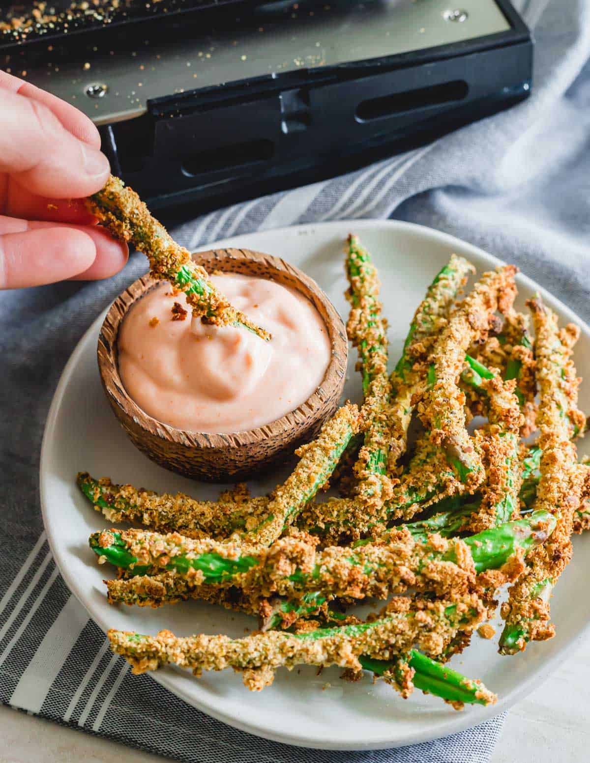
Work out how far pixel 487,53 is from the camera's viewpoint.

493 millimeters

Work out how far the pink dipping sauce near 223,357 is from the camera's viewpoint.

387 millimeters

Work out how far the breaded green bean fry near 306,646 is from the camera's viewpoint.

353 millimeters

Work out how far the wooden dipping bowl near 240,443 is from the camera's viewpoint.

378 millimeters

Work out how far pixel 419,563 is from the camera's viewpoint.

359 millimeters

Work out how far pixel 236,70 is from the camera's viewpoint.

472 millimeters

